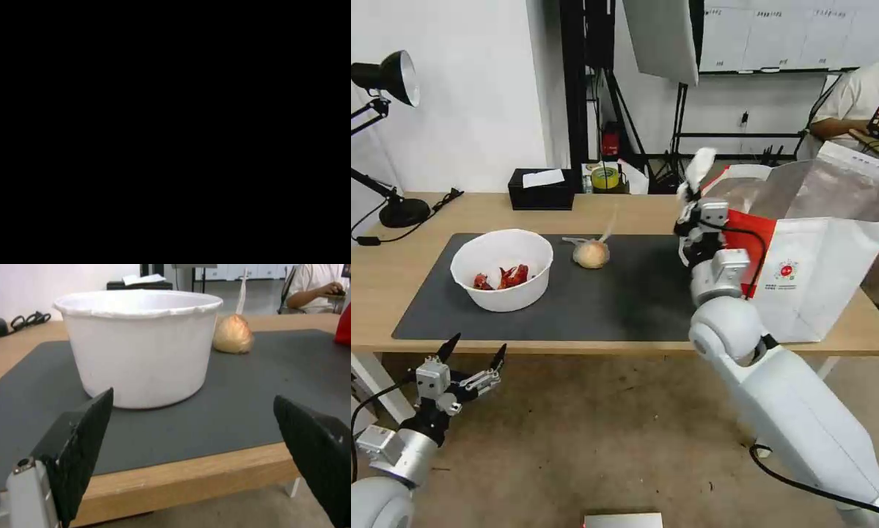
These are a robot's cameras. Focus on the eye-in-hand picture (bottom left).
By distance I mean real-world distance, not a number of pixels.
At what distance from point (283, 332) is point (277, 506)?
0.823 meters

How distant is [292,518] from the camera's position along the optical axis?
107.9 cm

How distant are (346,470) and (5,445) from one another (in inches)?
10.99

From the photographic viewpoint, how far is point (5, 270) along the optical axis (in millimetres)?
653

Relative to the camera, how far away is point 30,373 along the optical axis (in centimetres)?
35.2

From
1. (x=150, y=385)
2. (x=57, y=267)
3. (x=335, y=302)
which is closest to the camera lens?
(x=150, y=385)

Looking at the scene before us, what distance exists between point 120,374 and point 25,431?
11.7cm

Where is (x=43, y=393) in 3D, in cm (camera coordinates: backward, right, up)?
(-30.0, -19.2, 0.3)

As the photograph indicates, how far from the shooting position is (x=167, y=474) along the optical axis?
195 millimetres

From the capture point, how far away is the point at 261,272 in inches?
114.28

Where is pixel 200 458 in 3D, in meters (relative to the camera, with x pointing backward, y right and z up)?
(-0.213, 0.026, -0.048)

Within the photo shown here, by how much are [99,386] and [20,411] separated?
0.105 meters

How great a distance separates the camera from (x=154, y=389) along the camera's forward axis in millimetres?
264

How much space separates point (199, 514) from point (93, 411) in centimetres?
109.3

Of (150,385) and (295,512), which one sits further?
(295,512)

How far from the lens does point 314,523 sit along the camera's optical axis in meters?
1.061

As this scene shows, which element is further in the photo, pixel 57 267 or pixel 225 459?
pixel 57 267

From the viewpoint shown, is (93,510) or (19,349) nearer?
(93,510)

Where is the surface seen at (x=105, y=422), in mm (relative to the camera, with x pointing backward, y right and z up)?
(-119, -40, -11)

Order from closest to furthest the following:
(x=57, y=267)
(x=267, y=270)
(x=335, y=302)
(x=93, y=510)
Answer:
(x=93, y=510)
(x=57, y=267)
(x=335, y=302)
(x=267, y=270)

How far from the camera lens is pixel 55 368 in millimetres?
371

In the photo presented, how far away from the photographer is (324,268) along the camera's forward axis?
179.5 cm

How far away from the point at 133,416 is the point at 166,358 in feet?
0.229
